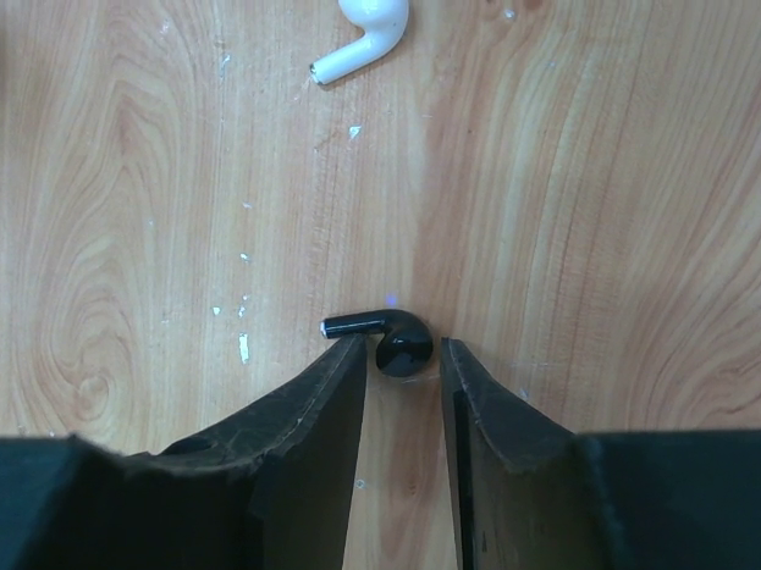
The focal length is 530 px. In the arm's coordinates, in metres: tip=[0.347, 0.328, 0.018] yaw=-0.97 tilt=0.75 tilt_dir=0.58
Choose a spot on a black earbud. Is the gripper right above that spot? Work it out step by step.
Black earbud: at (406, 344)
Where the gripper would land: (403, 353)
Gap right in the image ≈ 0.000 m
Gap up in the image ≈ 0.004 m
Image right, in the arm's axes = (cos(yaw), sin(yaw)) = (cos(-0.97), sin(-0.97)) = (0.565, -0.825)
Image up, in the arm's axes = (-sin(yaw), cos(yaw)) = (0.825, 0.565)
Move = gap right · image right + gap up · image up = 0.000 · (0.565, -0.825) + 0.004 · (0.825, 0.565) = (0.003, 0.002) m
Target = tip + move = (0.347, 0.328) + (0.003, 0.002) = (0.350, 0.330) m
Distance to move = √(0.003² + 0.002²) = 0.004 m
Lined up (within 0.02 m)? 0.004 < 0.02, so yes
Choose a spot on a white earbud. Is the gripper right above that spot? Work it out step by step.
White earbud: at (385, 23)
Where the gripper would land: (403, 353)
Gap right in the image ≈ -0.004 m
Gap up in the image ≈ 0.089 m
Image right, in the arm's axes = (cos(yaw), sin(yaw)) = (cos(-0.97), sin(-0.97)) = (0.565, -0.825)
Image up, in the arm's axes = (-sin(yaw), cos(yaw)) = (0.825, 0.565)
Move = gap right · image right + gap up · image up = -0.004 · (0.565, -0.825) + 0.089 · (0.825, 0.565) = (0.071, 0.054) m
Target = tip + move = (0.347, 0.328) + (0.071, 0.054) = (0.418, 0.382) m
Distance to move = √(0.071² + 0.054²) = 0.089 m
Lined up (within 0.02 m)? 0.089 ≥ 0.02, so no
